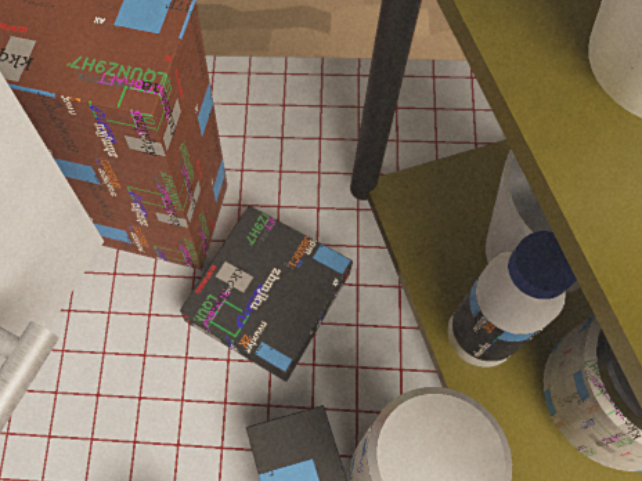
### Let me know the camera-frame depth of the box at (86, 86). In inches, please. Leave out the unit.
13.1

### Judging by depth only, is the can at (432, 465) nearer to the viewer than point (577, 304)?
Yes

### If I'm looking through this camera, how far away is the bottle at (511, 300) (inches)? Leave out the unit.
15.5

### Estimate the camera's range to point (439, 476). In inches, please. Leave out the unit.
14.2

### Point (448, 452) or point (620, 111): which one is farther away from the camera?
point (448, 452)

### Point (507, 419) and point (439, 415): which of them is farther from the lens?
point (507, 419)

